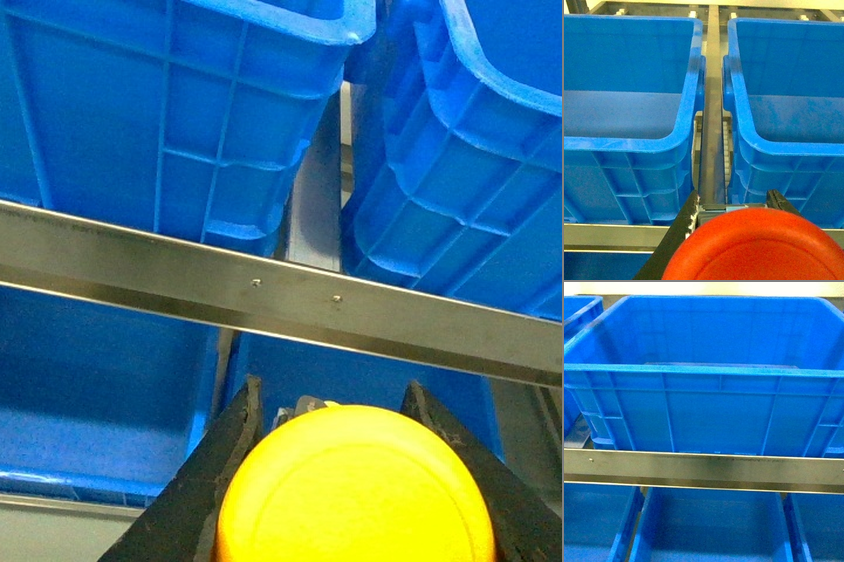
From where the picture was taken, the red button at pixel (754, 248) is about six centimetres away.
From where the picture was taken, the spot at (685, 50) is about forty-four centimetres away.
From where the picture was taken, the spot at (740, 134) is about twenty-one centimetres away.
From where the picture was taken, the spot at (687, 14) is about ninety-seven centimetres away.
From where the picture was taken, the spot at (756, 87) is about fifty centimetres away.
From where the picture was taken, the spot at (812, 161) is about twenty centimetres away.
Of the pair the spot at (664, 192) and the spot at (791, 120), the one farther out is the spot at (791, 120).
